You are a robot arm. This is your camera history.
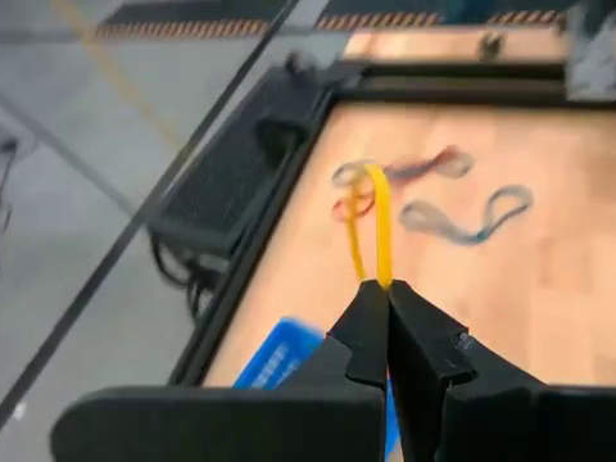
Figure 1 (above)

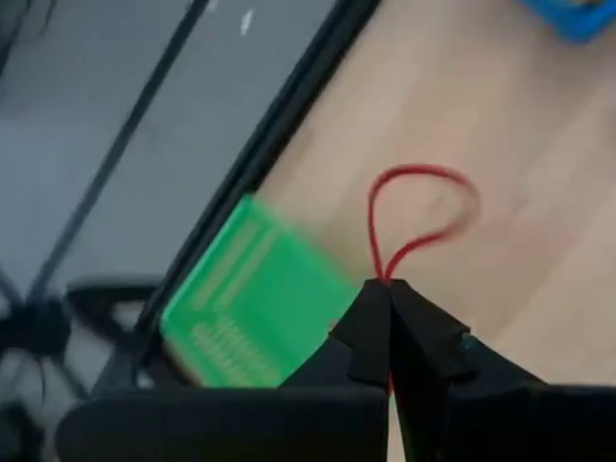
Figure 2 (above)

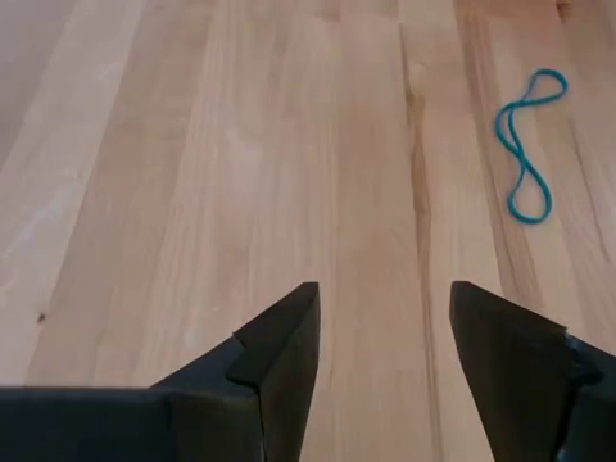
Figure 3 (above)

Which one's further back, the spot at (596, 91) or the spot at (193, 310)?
spot at (596, 91)
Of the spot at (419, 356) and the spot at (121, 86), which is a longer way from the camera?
spot at (121, 86)
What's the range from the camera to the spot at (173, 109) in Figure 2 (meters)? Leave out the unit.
1.52
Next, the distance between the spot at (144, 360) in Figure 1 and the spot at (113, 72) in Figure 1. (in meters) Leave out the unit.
2.08
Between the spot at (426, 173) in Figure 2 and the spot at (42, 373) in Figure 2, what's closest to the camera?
spot at (426, 173) in Figure 2
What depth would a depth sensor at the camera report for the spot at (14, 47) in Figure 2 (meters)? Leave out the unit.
1.97
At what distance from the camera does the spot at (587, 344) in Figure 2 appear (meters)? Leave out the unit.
0.23
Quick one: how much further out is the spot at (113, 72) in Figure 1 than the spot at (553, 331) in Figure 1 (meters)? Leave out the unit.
2.44
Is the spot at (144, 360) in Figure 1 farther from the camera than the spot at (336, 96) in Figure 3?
Yes
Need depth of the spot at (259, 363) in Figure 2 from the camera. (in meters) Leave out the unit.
0.31
